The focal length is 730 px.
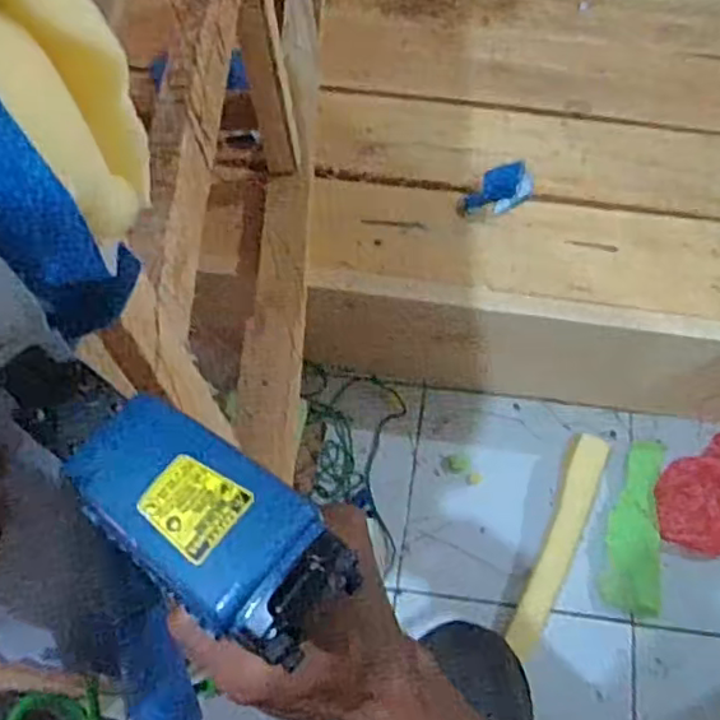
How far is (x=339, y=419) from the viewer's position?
1019 mm

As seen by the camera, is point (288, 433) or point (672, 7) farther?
point (672, 7)

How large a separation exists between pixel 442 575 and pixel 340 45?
766 millimetres

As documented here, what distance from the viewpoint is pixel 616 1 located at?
3.898ft

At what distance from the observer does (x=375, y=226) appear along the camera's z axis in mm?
954

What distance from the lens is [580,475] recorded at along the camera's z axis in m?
0.925

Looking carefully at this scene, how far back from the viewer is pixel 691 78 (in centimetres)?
108.1

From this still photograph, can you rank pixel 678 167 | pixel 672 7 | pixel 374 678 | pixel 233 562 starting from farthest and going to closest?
pixel 672 7 → pixel 678 167 → pixel 374 678 → pixel 233 562

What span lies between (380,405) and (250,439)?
0.965 feet

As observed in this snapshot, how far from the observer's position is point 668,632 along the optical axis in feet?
2.762

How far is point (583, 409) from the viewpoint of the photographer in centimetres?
101.9

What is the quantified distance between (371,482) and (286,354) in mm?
267

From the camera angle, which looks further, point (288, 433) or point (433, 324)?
point (433, 324)

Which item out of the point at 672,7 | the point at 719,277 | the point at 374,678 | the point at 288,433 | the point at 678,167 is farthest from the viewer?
the point at 672,7

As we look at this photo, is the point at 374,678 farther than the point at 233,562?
Yes

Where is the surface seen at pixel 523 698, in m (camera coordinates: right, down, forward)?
(0.172, 0.358, 0.744)

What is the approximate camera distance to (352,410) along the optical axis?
3.354ft

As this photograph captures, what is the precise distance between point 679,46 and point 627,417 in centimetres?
55.7

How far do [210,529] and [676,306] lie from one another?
31.64 inches

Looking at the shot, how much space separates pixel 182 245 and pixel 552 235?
62.6cm

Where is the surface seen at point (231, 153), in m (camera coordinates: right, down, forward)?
(-0.172, -0.276, 1.013)

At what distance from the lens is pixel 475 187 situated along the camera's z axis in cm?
93.9

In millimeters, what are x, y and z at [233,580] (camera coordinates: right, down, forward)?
(-37, 65, 212)
